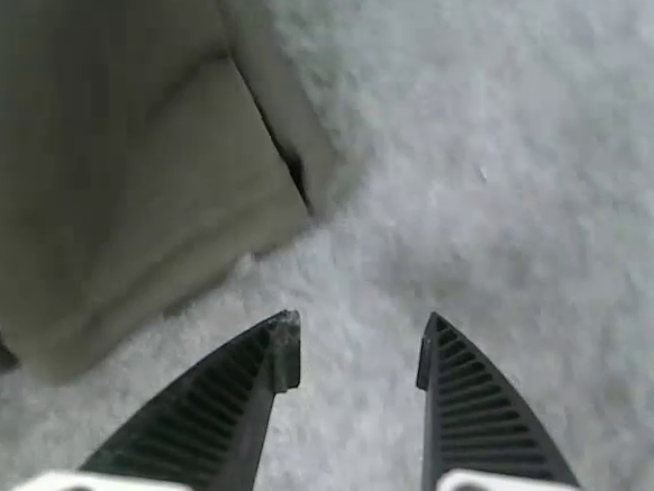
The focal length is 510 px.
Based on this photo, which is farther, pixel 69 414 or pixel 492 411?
pixel 69 414

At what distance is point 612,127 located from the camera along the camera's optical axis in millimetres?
178

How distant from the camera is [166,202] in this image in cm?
16.8

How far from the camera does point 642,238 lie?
0.187 meters

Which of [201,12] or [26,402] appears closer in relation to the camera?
[201,12]

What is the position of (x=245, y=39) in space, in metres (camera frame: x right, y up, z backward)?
(-0.026, 0.066, -0.164)

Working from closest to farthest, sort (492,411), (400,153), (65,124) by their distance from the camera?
(492,411)
(65,124)
(400,153)

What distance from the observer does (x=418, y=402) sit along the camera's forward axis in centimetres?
19.7

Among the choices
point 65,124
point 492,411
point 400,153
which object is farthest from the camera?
point 400,153

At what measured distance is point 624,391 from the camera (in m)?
0.200

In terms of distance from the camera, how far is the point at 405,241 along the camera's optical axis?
0.597 feet

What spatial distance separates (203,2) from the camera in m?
0.155

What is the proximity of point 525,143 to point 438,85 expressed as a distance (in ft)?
0.121

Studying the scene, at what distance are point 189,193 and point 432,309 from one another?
3.80 inches

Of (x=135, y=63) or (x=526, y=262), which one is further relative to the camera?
(x=526, y=262)

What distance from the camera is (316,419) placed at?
0.643 ft

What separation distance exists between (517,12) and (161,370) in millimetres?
176

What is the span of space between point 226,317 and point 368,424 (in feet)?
0.228

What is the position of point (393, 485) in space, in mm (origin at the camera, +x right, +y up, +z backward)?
(27, -97, -205)

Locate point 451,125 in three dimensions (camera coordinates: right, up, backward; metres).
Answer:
(0.043, 0.042, -0.174)

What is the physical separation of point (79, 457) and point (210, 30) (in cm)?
16.2

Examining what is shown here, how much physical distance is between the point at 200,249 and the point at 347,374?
7.2 centimetres

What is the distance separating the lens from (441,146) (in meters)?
0.176
